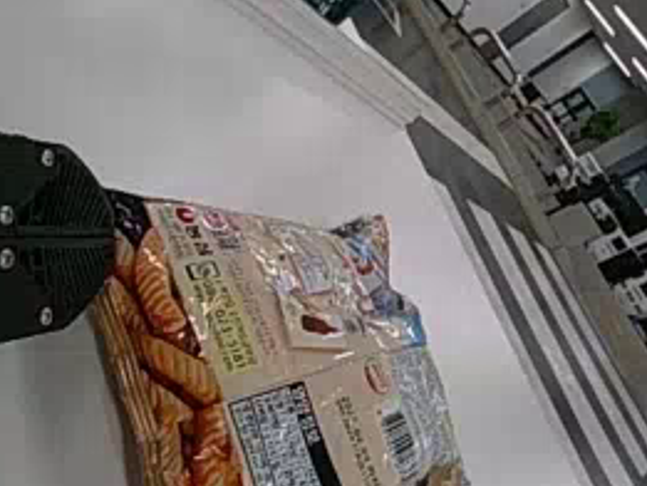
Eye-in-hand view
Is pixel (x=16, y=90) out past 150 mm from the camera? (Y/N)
Y.
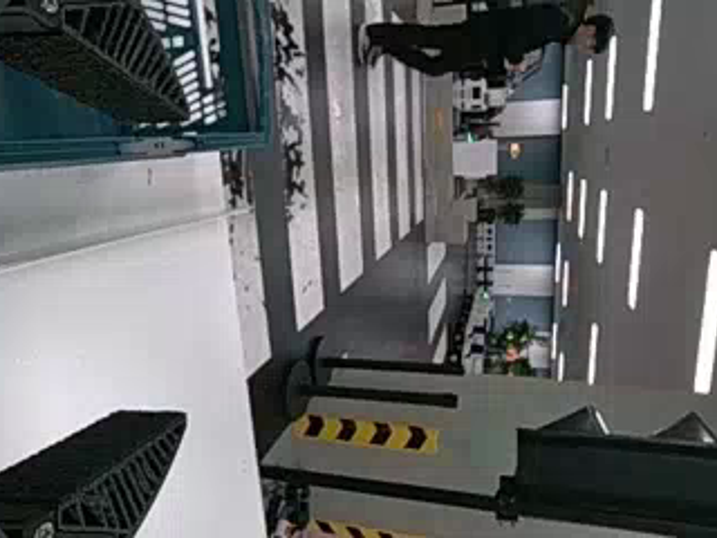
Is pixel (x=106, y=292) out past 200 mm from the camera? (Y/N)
Y.
